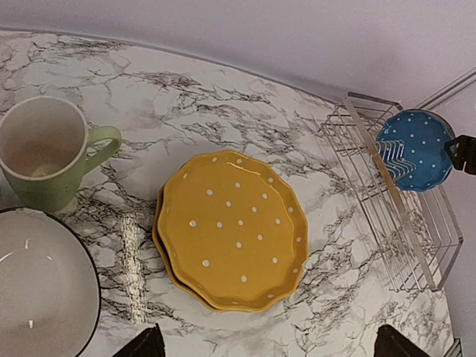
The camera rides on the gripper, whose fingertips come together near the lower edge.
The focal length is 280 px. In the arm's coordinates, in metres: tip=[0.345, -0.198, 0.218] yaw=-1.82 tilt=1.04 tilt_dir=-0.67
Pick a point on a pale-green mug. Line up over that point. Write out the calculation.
Pale-green mug: pixel (45, 137)
Where the gripper would land: (152, 330)
Error right in the image ≈ -0.148 m
Error up in the image ≈ 0.153 m
Image right, in the arm's axes = (cos(yaw), sin(yaw)) = (cos(-1.82), sin(-1.82)) = (-0.247, -0.969)
Image up, in the arm's axes = (-sin(yaw), cos(yaw)) = (0.969, -0.247)
Move = error right × image right + error up × image up = -0.148 × (-0.247, -0.969) + 0.153 × (0.969, -0.247) = (0.185, 0.106) m
New position = tip + move = (0.345, -0.198) + (0.185, 0.106) = (0.530, -0.092) m
Length of the move = √(0.185² + 0.106²) = 0.213 m
Lined up before the move (within 0.02 m)? 0.213 ≥ 0.02, so no
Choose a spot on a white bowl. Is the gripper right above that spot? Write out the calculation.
White bowl: pixel (48, 277)
Where the gripper would land: (152, 330)
Error right in the image ≈ -0.115 m
Error up in the image ≈ 0.034 m
Image right, in the arm's axes = (cos(yaw), sin(yaw)) = (cos(-1.82), sin(-1.82)) = (-0.247, -0.969)
Image up, in the arm's axes = (-sin(yaw), cos(yaw)) = (0.969, -0.247)
Move = error right × image right + error up × image up = -0.115 × (-0.247, -0.969) + 0.034 × (0.969, -0.247) = (0.061, 0.103) m
New position = tip + move = (0.345, -0.198) + (0.061, 0.103) = (0.406, -0.095) m
Length of the move = √(0.061² + 0.103²) = 0.120 m
Lined up (within 0.02 m)? 0.120 ≥ 0.02, so no
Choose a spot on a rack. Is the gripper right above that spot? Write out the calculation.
Rack: pixel (402, 210)
Where the gripper would land: (152, 330)
Error right in the image ≈ 0.363 m
Error up in the image ≈ 0.188 m
Image right, in the arm's axes = (cos(yaw), sin(yaw)) = (cos(-1.82), sin(-1.82)) = (-0.247, -0.969)
Image up, in the arm's axes = (-sin(yaw), cos(yaw)) = (0.969, -0.247)
Move = error right × image right + error up × image up = 0.363 × (-0.247, -0.969) + 0.188 × (0.969, -0.247) = (0.093, -0.398) m
New position = tip + move = (0.345, -0.198) + (0.093, -0.398) = (0.438, -0.596) m
Length of the move = √(0.093² + (-0.398)²) = 0.409 m
Lined up (within 0.02 m)? 0.409 ≥ 0.02, so no
